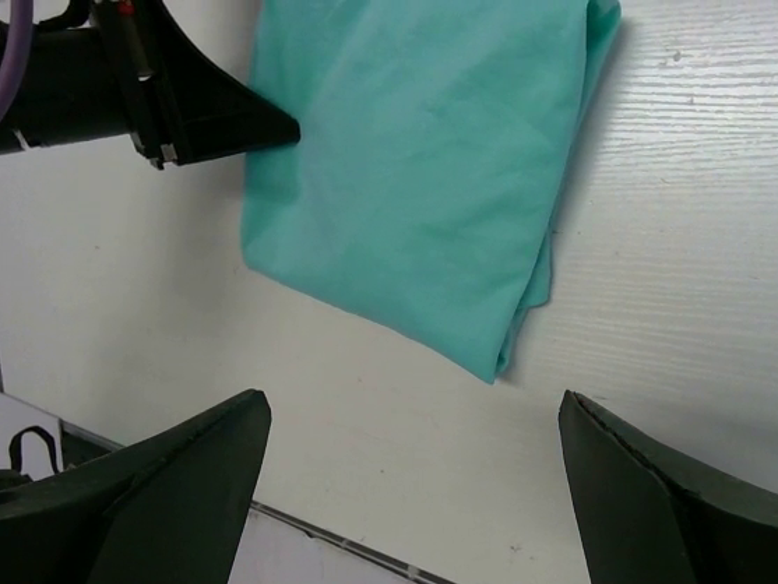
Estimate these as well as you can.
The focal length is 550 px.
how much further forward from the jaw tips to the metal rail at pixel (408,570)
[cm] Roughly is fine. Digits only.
4
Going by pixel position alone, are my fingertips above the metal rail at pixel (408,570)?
yes
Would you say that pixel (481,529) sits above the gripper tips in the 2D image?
no
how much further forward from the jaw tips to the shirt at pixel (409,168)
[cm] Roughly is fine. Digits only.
20
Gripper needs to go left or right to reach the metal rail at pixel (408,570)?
left
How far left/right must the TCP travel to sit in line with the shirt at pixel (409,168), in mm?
left: 11
